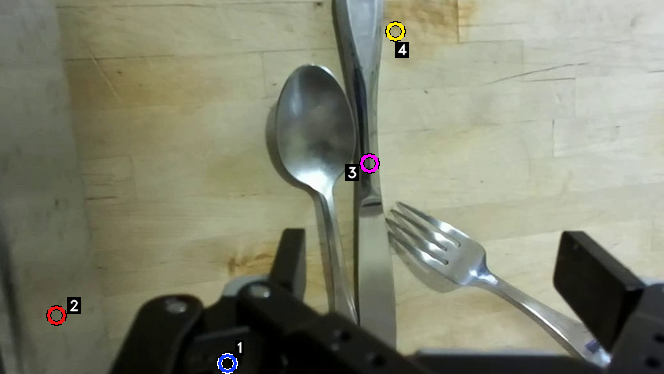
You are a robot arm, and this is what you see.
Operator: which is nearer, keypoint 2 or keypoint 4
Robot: keypoint 2
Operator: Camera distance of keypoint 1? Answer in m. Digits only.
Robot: 0.114
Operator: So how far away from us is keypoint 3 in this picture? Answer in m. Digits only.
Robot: 0.258
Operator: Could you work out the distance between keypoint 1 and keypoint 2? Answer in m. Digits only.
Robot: 0.062
